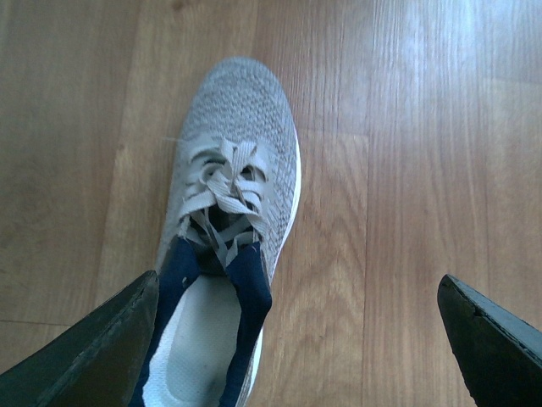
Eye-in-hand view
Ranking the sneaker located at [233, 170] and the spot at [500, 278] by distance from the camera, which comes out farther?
The spot at [500, 278] is the farther one.
